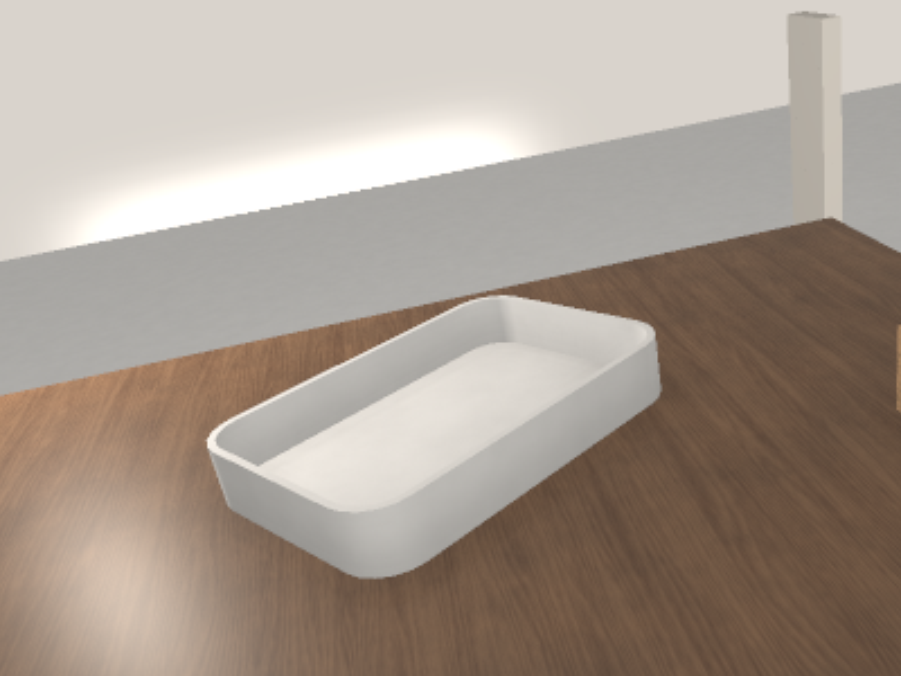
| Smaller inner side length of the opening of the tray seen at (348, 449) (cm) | 19.2 cm |
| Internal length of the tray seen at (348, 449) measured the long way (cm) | 28.5 cm |
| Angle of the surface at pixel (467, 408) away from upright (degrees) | 90° |
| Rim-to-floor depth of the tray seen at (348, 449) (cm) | 4.2 cm |
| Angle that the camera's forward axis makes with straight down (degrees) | 68° |
